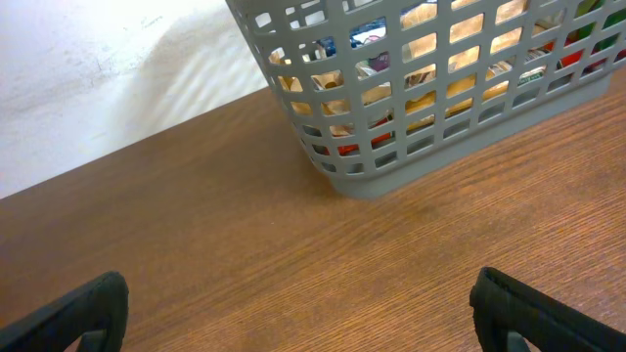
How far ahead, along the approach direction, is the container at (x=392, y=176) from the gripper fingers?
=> 20.7 cm
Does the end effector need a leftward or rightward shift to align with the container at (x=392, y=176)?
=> right
